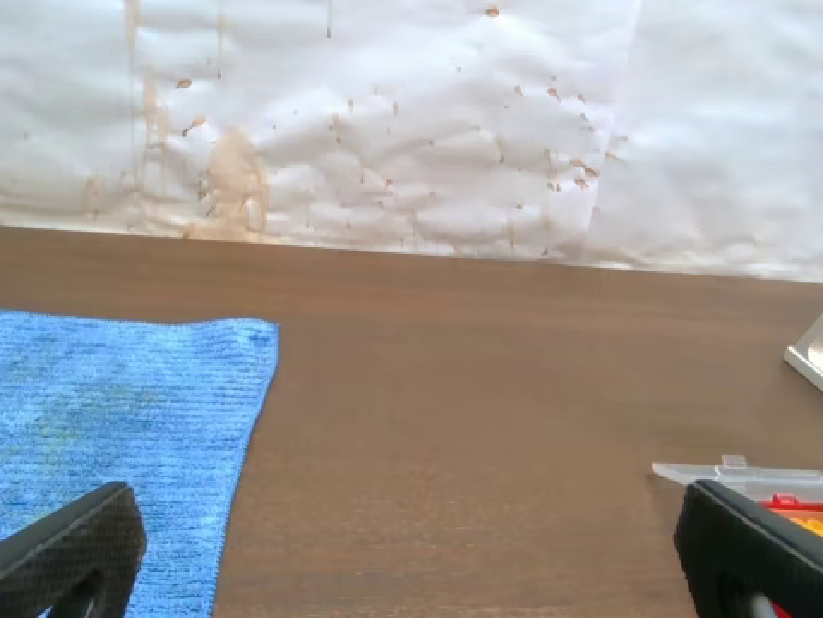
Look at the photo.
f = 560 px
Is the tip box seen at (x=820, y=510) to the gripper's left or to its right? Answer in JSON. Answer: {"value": "right"}
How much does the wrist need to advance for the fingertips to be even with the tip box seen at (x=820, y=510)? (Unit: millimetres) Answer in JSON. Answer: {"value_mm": 191}
